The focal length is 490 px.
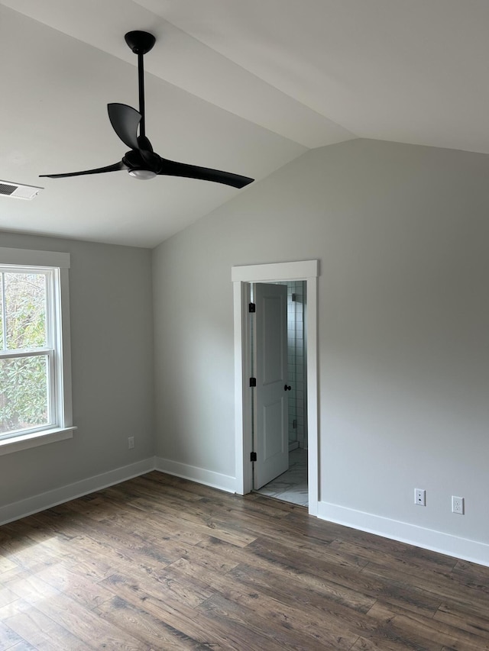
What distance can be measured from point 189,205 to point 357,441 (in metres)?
2.46

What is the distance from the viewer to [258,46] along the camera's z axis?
209 cm

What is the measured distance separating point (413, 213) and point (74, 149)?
90.4 inches

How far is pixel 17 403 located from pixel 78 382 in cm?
55

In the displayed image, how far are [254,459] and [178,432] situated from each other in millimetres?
916

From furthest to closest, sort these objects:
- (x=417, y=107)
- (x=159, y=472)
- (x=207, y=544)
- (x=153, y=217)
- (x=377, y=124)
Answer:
1. (x=159, y=472)
2. (x=153, y=217)
3. (x=207, y=544)
4. (x=377, y=124)
5. (x=417, y=107)

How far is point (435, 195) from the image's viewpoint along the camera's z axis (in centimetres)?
333

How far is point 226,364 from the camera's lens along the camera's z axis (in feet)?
15.0

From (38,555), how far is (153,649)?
1.39 meters

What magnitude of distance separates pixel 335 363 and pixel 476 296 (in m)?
1.16

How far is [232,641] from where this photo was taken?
254 centimetres

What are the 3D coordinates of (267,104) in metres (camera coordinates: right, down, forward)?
(0.14, -1.32, 2.92)

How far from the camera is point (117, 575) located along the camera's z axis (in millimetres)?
3180

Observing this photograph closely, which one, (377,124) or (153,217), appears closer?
(377,124)

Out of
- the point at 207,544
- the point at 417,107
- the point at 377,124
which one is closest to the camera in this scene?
the point at 417,107

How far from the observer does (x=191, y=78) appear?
8.46 ft

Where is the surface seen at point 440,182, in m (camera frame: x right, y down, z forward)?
(1.33, -0.97, 3.30)

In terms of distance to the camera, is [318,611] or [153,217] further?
[153,217]

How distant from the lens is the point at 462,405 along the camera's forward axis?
3.27 meters

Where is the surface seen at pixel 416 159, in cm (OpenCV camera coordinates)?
(120, -116, 340)

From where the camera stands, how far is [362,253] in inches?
145

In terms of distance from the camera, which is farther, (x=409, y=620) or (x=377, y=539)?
(x=377, y=539)

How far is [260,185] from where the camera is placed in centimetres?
423
